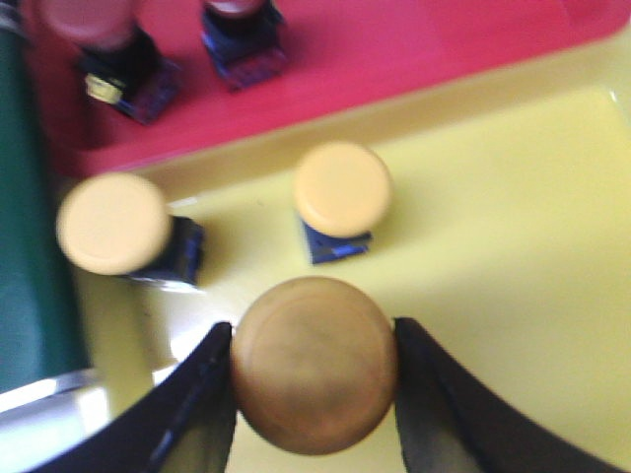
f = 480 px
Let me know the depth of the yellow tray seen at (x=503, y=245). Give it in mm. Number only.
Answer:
259
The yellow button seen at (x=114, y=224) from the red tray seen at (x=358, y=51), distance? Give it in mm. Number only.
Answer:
181
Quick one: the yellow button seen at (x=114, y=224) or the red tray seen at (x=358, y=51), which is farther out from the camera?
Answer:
red tray
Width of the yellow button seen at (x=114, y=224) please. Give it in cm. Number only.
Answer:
3.9
